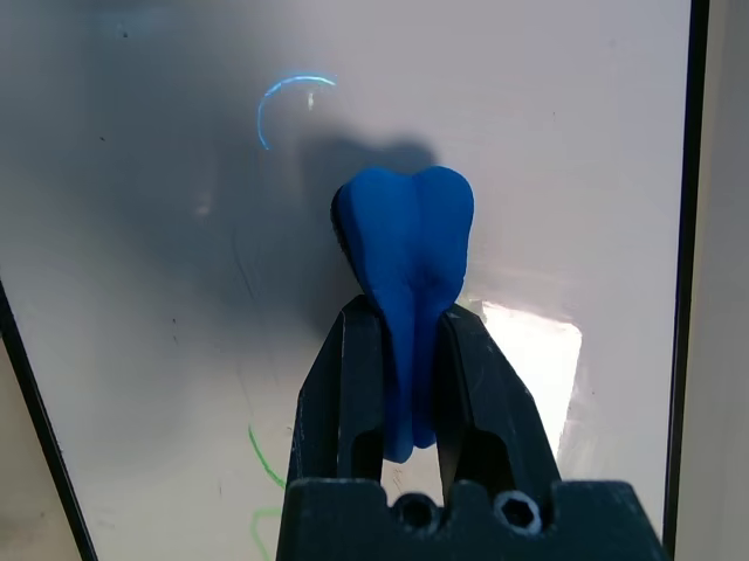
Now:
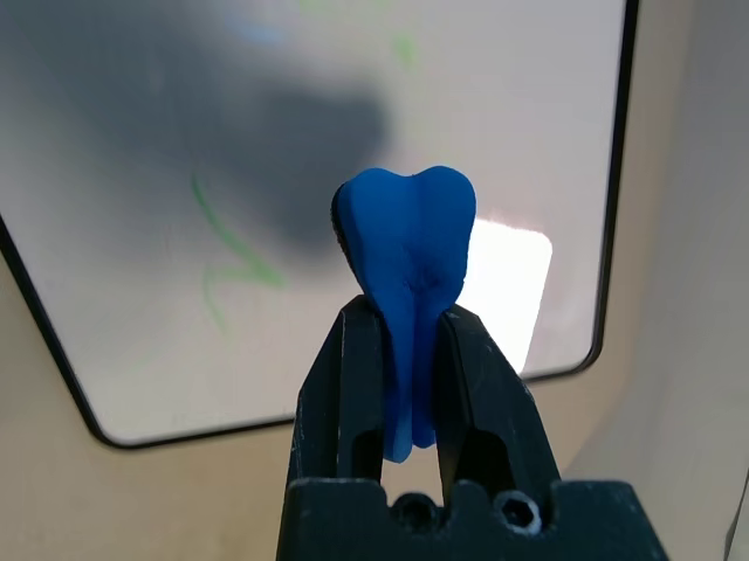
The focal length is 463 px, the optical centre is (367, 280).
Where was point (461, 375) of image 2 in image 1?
on the gripper
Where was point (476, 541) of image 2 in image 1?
on the gripper
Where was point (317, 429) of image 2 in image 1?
on the gripper
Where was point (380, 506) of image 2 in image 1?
on the gripper
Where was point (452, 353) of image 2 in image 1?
on the gripper
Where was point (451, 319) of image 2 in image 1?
on the gripper
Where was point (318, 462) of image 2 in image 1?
on the gripper
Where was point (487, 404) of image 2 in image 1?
on the gripper
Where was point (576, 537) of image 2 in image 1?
on the gripper
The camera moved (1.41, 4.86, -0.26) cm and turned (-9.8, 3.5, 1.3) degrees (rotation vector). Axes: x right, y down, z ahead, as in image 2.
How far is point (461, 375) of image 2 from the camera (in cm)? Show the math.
Match in image 1: it moves with the camera, so can't triangulate
Depth: about 8.9 cm
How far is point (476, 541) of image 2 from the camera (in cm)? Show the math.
Match in image 1: it moves with the camera, so can't triangulate
Depth: about 5.7 cm
